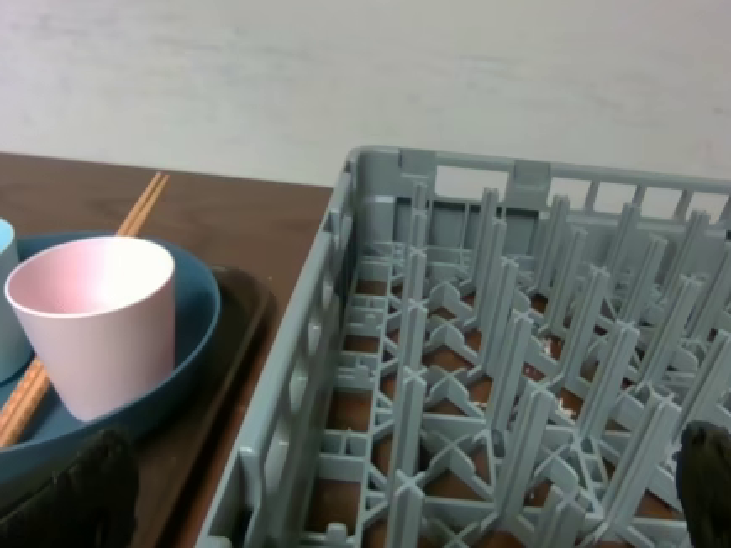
does the point at (105, 535) sit further than 4 cm away from the lens
Yes or no?
=> Yes.
does the point at (219, 29) sit further than 100 cm away from the lens
Yes or no?
=> No.
does the point at (661, 263) sit further than 60 cm away from the lens
Yes or no?
=> No.
